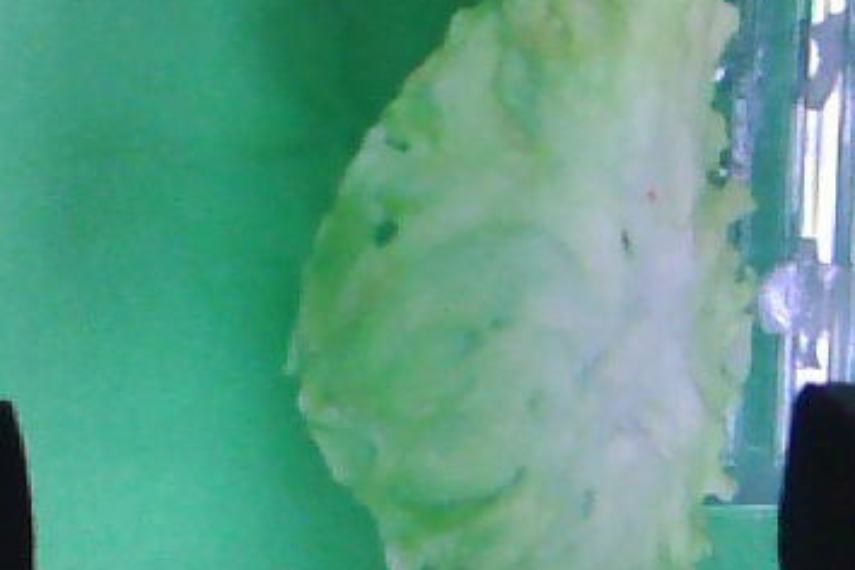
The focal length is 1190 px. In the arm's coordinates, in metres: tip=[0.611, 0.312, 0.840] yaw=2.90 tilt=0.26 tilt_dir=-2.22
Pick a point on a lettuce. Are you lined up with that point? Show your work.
Lettuce: at (520, 353)
Where the gripper would land: (366, 370)
Error right in the image ≈ 0.022 m
Error up in the image ≈ -0.001 m
Image right, in the arm's axes = (cos(yaw), sin(yaw)) = (cos(2.90), sin(2.90)) = (-0.971, 0.239)
Image up, in the arm's axes = (-sin(yaw), cos(yaw)) = (-0.239, -0.971)
Move = error right · image right + error up · image up = 0.022 · (-0.971, 0.239) + (-0.001) · (-0.239, -0.971) = (-0.021, 0.006) m
Target = tip + move = (0.611, 0.312) + (-0.021, 0.006) = (0.590, 0.318) m
Length of the move = √((-0.021)² + 0.006²) = 0.022 m
Lined up (within 0.02 m)? 0.022 ≥ 0.02, so no
